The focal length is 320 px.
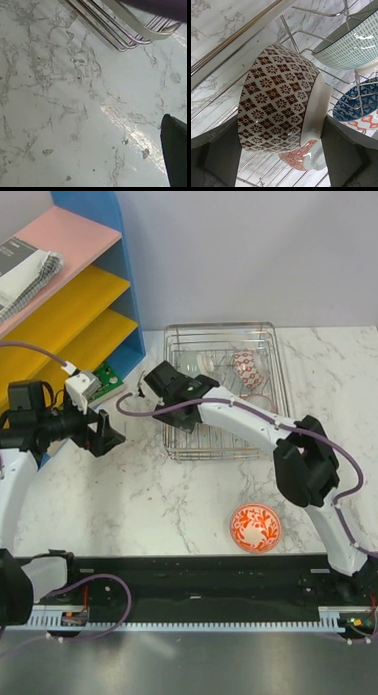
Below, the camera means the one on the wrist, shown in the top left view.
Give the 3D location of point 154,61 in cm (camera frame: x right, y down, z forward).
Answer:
(6.9, -3.7, 36.8)

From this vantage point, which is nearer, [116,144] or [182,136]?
[182,136]

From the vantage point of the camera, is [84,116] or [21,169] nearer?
[21,169]

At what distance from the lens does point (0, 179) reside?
0.31 metres

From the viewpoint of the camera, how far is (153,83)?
1.193ft

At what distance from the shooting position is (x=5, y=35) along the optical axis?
1.096ft

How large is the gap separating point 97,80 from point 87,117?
42 mm

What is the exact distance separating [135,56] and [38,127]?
0.439ft

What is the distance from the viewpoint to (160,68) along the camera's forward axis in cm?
36.9

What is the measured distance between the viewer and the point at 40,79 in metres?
0.34

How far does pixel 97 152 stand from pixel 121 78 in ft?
0.28

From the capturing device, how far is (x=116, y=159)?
1.112 ft

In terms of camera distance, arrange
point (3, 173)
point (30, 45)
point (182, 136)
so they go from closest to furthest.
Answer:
point (182, 136), point (3, 173), point (30, 45)

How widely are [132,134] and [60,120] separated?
79 millimetres

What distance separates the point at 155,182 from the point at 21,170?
0.461 ft

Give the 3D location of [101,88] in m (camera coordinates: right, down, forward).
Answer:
(0.008, -0.006, 0.348)

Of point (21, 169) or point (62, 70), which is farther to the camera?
point (62, 70)

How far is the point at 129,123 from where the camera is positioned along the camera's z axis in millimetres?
349

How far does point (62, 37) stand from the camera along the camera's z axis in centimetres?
34.8

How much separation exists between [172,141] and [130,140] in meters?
0.21

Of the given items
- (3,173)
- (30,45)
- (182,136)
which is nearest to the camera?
(182,136)

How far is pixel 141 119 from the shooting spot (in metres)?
0.35

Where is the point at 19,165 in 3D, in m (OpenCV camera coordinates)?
(-0.073, 0.072, 0.315)
